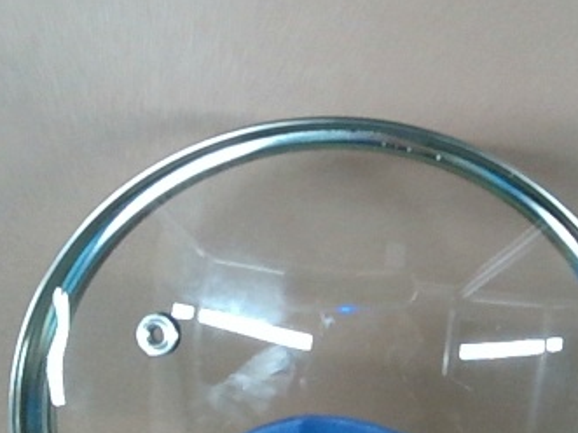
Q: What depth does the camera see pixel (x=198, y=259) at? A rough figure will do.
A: about 24 centimeters
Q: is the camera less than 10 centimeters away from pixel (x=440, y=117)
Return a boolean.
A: false
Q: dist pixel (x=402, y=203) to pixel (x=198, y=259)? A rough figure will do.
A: about 7 centimeters
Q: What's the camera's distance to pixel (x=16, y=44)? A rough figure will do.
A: about 25 centimeters
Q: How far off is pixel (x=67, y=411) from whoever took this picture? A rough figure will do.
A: about 25 centimeters
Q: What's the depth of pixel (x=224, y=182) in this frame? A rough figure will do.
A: about 23 centimeters
